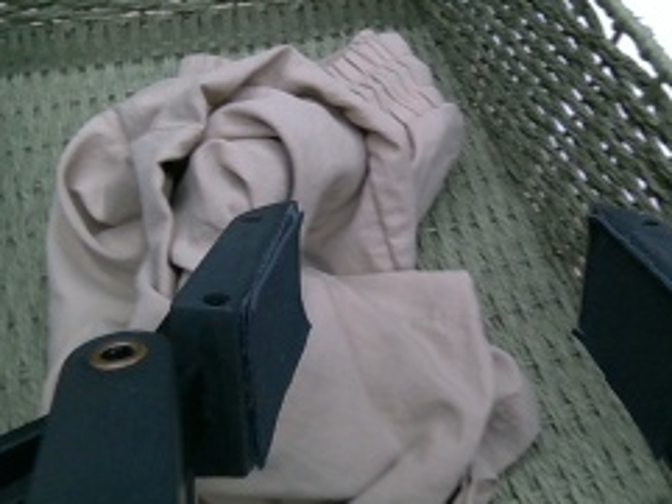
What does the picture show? A crumpled pale pinkish-beige garment with a gathered elastic edge lies in a green woven basket, with dark gripper jaws in front of it.
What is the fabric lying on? A green woven surface
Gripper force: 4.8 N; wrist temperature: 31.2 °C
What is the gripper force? The gripper force is 4.8 N.
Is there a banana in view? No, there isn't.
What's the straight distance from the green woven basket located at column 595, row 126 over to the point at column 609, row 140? 9 mm
